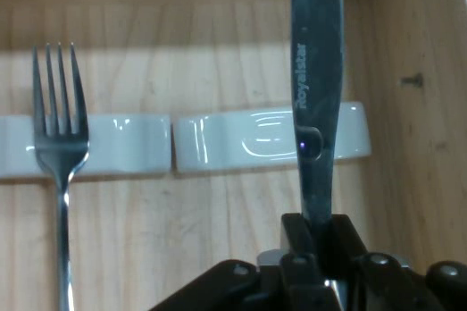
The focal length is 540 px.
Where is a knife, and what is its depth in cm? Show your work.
Pixel: (318, 48)
Edges: (292, 92), (341, 92)
Span in the image = 341 - 292 = 49 px
True span ≈ 1.5 cm
Depth = focal length * true span / span in the image = 540 * 1.5 / 49 = 16.5 cm
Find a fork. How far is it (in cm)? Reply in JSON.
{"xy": [62, 141], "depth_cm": 29.1}
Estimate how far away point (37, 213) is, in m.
0.297
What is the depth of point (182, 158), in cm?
30.4
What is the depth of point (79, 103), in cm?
29.8
